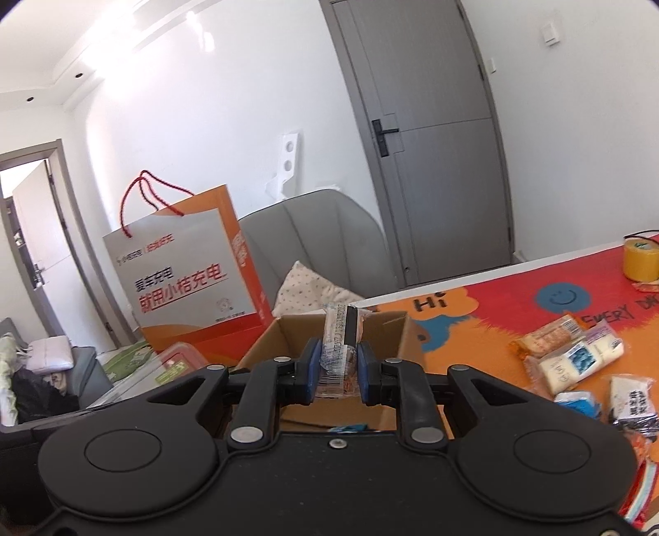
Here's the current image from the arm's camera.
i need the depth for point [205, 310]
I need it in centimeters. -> The camera is 41 centimeters from point [205, 310].
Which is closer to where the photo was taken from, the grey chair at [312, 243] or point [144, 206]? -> The grey chair at [312, 243] is the nearer one.
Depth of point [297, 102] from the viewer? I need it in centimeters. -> Roughly 163 centimeters from the viewpoint.
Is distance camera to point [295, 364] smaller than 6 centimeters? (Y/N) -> N
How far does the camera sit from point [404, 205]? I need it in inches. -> It's 72 inches away.
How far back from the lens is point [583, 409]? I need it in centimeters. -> I'd estimate 18 centimeters.
